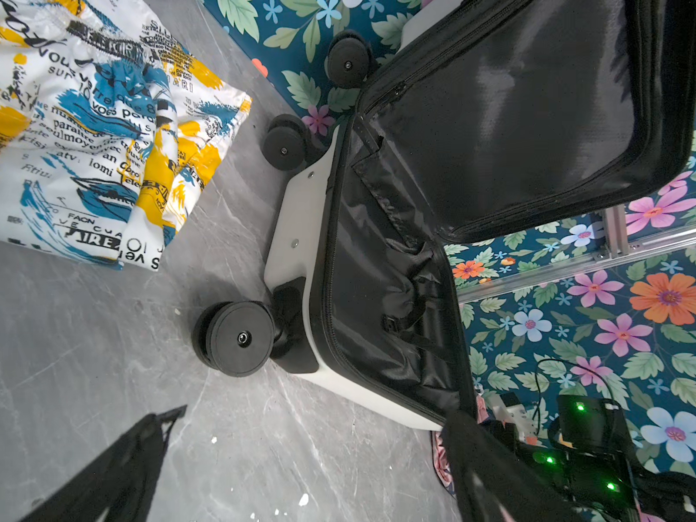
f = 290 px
For this image, determine the depth of the surface at (254, 311). Use inches.
Around 9.4 inches

Could you check if the surface at (212, 174) is closer to the camera than 20 inches? Return a boolean.
True

More than 20 inches between the camera and the surface at (164, 307)? Return a boolean.
False

Depth estimate for the surface at (124, 102), please. Use inches.
Around 8.6 inches

What depth does the camera see the surface at (520, 168) at? Use inches.
Around 19.4 inches

What is the Euclidean distance between the surface at (254, 311) and the surface at (164, 307)? Use inches.
Around 2.9 inches

So how far away from us is the surface at (182, 323) in this picture? Use inches.
Around 9.2 inches

